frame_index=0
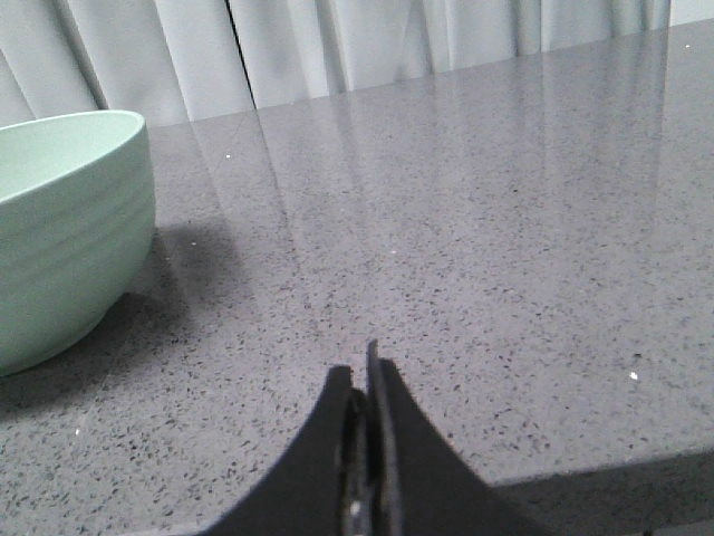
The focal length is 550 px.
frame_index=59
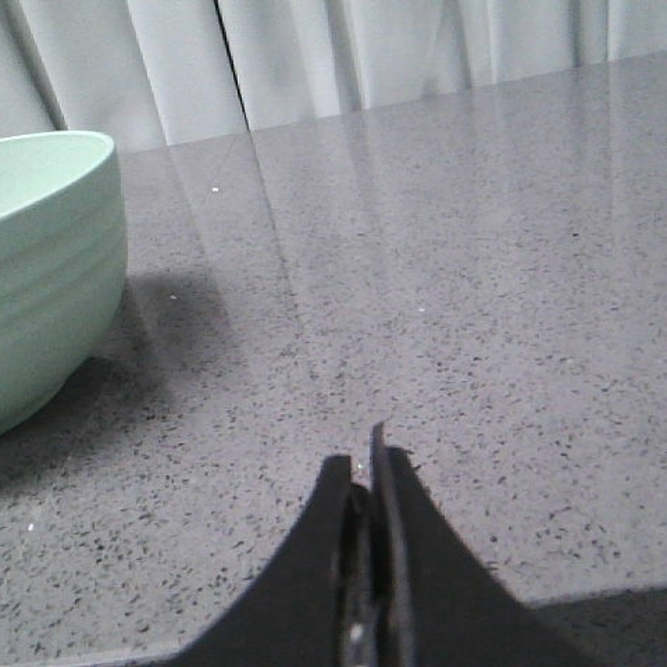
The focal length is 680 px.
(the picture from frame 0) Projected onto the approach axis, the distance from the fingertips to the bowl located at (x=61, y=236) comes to 12.3 centimeters.
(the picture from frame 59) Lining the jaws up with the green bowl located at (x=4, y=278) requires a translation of 12.2 centimeters to the left and 0.2 centimeters up.
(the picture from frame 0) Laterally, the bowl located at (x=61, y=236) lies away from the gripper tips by 12.7 centimeters to the left.
